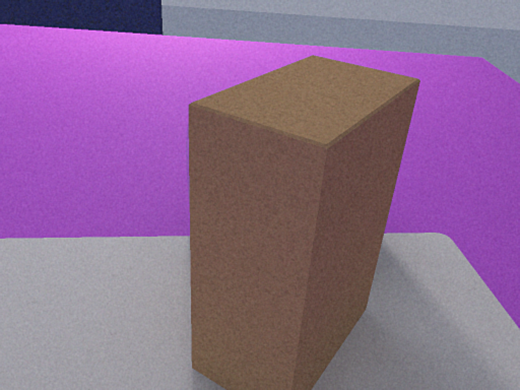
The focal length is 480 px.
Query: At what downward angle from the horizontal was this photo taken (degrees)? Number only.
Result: 31
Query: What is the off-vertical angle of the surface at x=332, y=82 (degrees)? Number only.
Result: 90
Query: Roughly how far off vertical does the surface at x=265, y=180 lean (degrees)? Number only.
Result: 0
